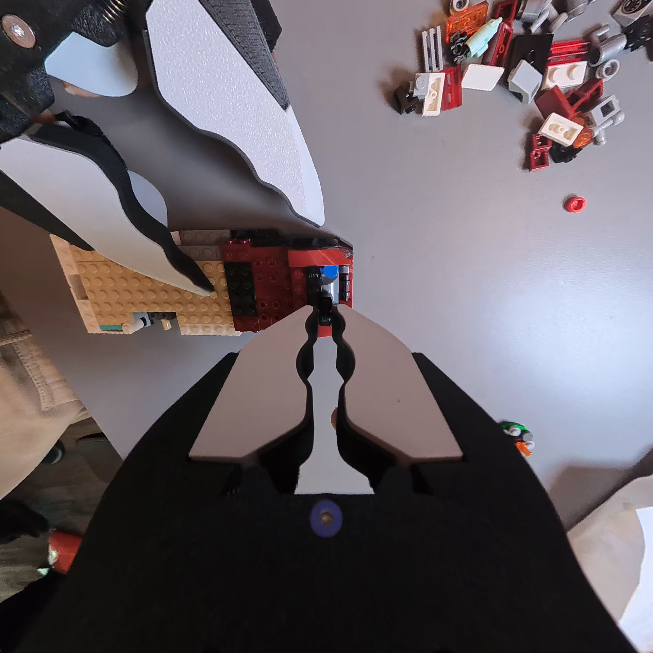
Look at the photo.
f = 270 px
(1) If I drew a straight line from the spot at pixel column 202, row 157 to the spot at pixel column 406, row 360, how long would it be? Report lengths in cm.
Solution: 15.9 centimeters
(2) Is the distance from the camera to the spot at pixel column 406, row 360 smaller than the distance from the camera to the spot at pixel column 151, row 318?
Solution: Yes
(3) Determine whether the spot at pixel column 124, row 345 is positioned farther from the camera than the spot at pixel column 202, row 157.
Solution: Yes
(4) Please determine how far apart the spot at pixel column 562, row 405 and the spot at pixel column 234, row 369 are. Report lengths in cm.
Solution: 23.5 centimeters
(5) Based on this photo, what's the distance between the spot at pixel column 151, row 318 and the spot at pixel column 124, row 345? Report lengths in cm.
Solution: 5.1 centimeters
